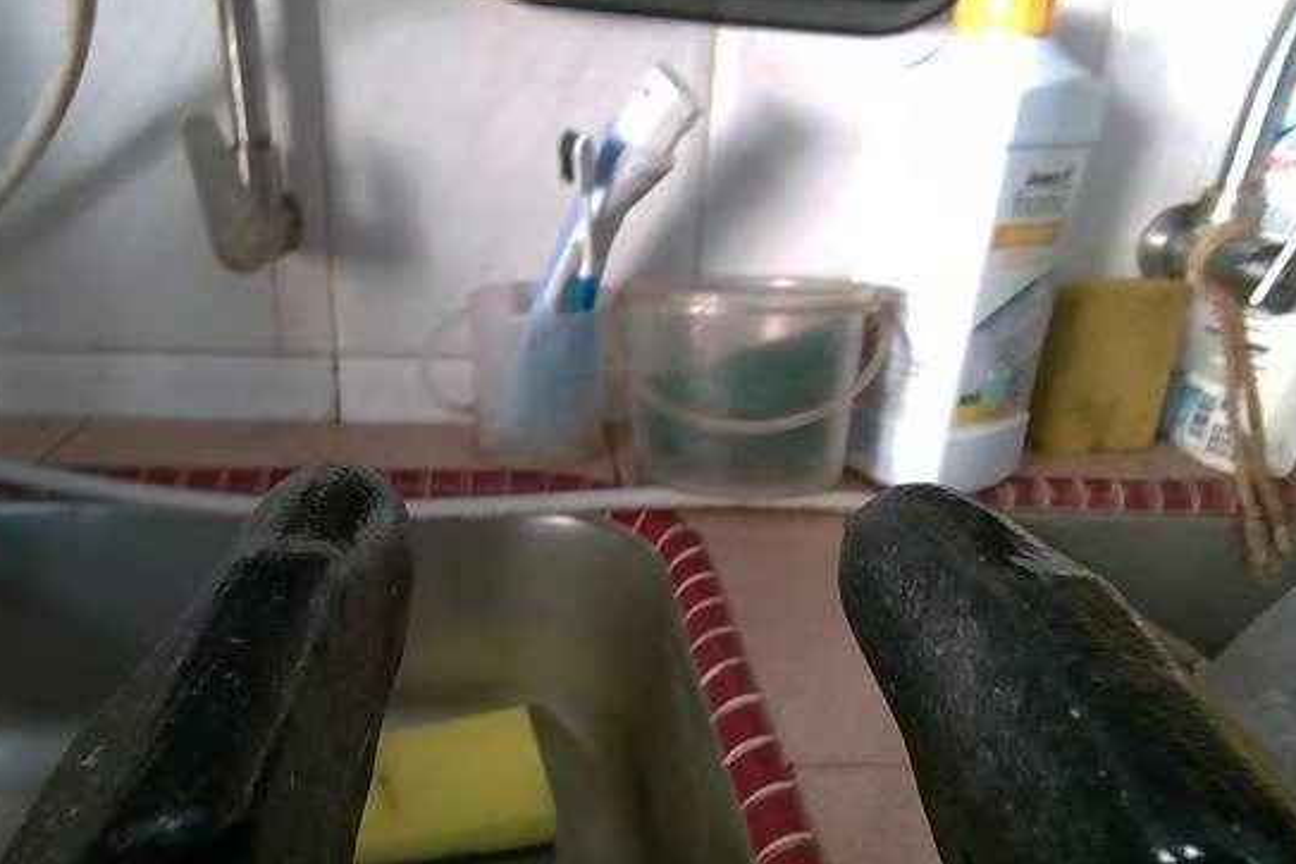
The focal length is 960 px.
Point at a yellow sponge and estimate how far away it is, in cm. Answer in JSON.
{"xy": [457, 786], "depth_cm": 44.7}
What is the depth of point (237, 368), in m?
0.506
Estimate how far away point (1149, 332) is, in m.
0.489
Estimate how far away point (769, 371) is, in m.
0.401
